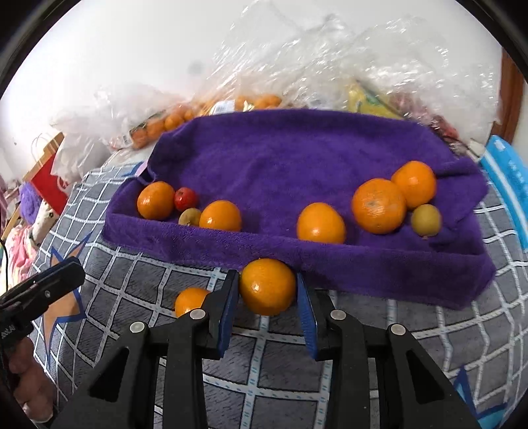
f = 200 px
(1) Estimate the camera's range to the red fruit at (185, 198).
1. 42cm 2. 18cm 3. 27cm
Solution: 2
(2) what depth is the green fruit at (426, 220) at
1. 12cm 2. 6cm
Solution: 1
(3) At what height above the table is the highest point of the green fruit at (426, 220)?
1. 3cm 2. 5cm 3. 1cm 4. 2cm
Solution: 1
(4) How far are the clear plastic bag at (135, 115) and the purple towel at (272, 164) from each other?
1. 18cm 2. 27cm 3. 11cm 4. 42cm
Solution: 2
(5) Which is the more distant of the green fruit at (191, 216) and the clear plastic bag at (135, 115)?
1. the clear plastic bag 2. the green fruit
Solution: 1
